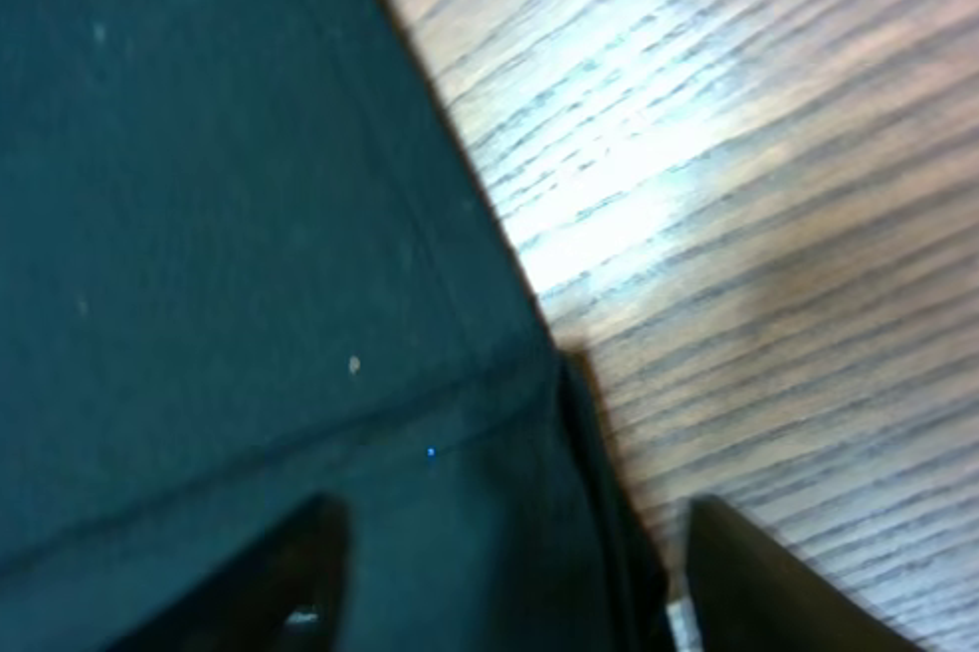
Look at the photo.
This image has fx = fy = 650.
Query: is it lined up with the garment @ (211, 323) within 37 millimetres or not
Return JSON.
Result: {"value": false}
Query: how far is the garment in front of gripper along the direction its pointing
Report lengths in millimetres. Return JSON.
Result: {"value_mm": 79}
